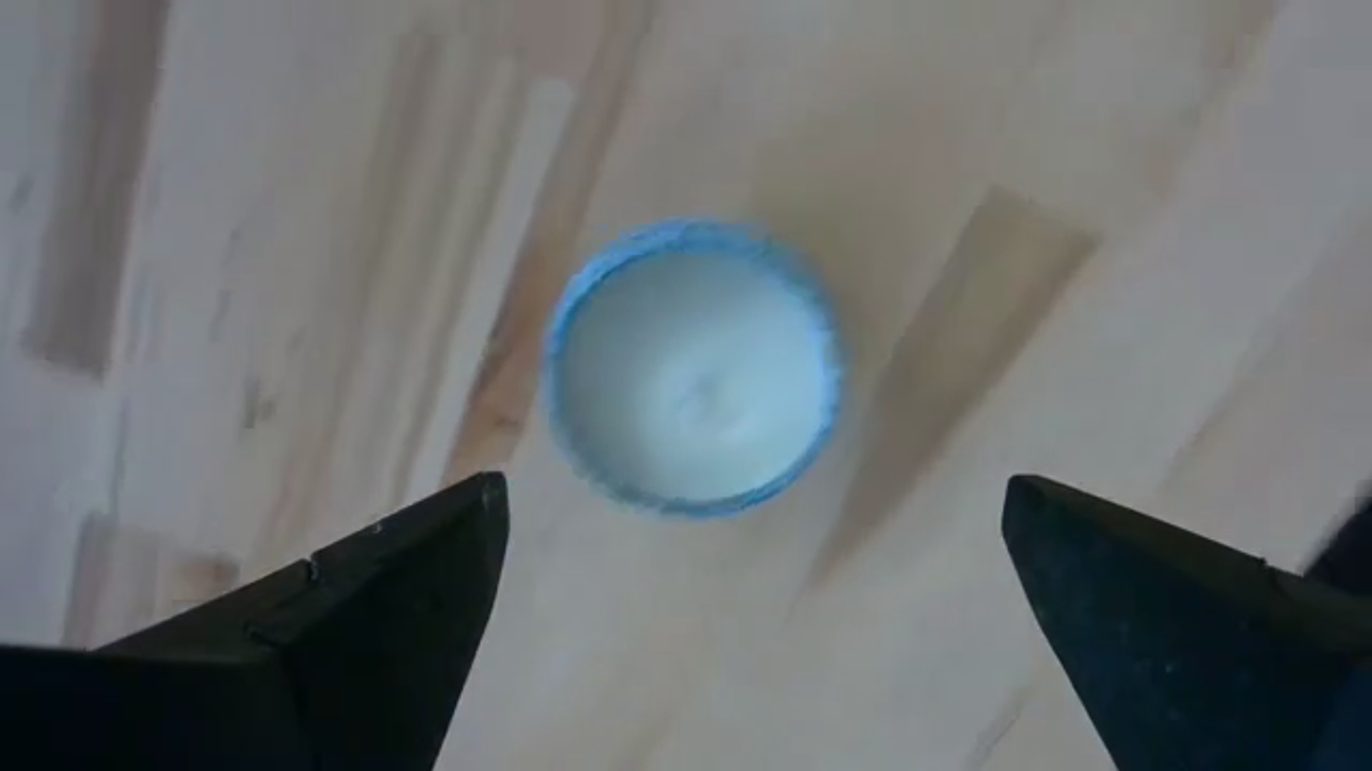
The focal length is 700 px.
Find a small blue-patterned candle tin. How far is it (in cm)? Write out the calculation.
Location: (693, 363)
Endpoints: (543, 369), (841, 369)
Span in the image = 841 - 543 = 298 px
Actual span: about 6.5 cm
Depth = focal length * actual span / span in the image = 700 * 6.5 / 298 = 15.3 cm
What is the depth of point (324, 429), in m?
0.191
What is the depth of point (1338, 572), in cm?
20.5
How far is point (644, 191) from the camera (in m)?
0.170
